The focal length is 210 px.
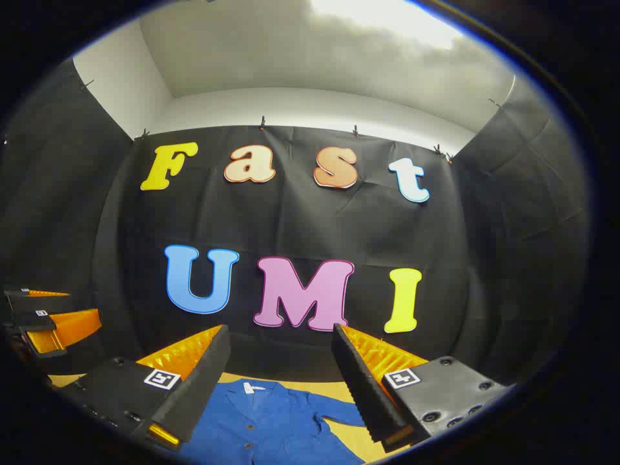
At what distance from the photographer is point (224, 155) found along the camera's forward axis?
3.030 feet

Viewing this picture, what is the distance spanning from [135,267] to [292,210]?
77.7 cm

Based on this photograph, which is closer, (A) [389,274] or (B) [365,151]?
(A) [389,274]

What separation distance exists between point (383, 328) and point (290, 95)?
2111 millimetres

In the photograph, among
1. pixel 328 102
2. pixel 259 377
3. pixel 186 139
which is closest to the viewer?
pixel 259 377

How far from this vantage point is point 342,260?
774 mm

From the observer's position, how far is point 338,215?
2.776 feet

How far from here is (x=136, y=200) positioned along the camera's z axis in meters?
0.761

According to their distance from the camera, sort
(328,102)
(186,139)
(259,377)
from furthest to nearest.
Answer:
(328,102)
(186,139)
(259,377)

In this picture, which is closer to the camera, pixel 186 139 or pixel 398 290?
pixel 398 290

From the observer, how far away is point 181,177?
84.1 cm

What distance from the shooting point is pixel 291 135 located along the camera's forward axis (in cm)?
103.2

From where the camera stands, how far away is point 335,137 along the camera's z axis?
3.471 feet

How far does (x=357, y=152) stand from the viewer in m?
1.024

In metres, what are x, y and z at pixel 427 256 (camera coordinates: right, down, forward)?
(0.530, 0.113, 0.818)

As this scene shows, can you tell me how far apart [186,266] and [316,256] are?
52.5 centimetres

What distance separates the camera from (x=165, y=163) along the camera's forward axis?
33.48 inches

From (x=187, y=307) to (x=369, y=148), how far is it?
126.6 centimetres

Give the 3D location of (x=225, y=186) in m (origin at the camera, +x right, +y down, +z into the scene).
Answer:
(-0.379, -0.239, 0.863)

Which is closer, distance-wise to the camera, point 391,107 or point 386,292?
point 386,292

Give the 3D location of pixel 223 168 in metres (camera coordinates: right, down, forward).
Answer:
(-0.407, -0.359, 0.898)

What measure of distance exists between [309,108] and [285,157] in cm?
110.7

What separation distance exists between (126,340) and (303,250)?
3.200 feet
